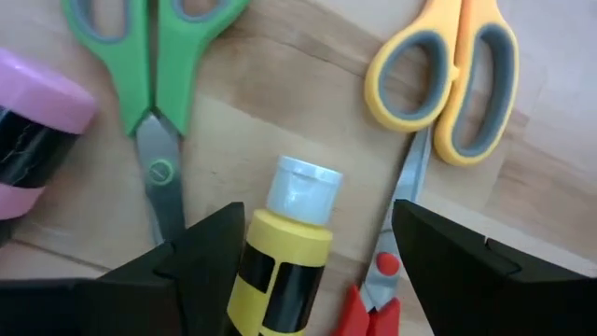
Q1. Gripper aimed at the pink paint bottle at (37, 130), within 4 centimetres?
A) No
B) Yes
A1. A

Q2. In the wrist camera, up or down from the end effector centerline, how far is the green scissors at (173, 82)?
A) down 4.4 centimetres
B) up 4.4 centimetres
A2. B

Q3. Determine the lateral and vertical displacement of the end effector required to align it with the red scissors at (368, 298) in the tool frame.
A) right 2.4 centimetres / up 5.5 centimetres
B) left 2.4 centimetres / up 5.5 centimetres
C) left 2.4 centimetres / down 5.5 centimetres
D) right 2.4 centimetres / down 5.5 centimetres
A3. D

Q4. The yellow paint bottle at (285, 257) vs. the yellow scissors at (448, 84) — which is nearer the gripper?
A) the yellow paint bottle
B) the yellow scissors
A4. A

